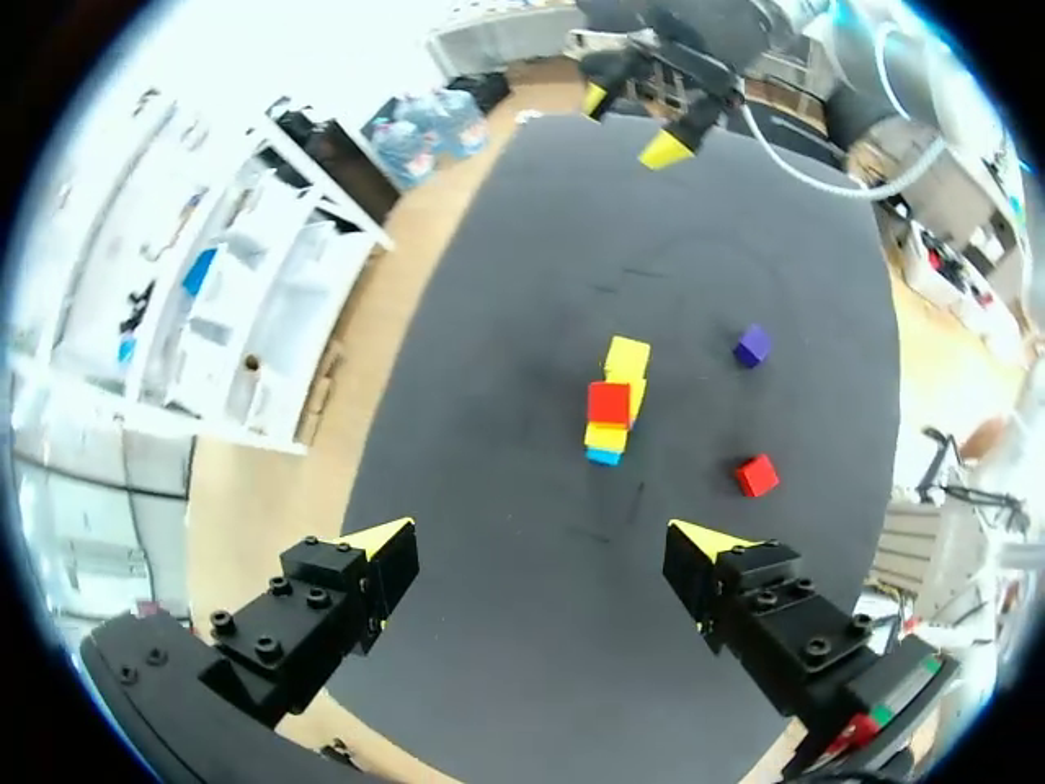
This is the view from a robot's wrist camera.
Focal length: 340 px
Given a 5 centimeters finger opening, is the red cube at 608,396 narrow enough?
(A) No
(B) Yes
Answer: (B) Yes
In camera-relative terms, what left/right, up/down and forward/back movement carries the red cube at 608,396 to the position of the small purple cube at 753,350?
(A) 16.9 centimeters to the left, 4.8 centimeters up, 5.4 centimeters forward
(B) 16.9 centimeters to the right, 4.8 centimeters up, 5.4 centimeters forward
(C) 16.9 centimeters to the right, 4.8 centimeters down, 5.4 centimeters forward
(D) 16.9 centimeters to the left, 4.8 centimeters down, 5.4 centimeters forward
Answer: (B) 16.9 centimeters to the right, 4.8 centimeters up, 5.4 centimeters forward
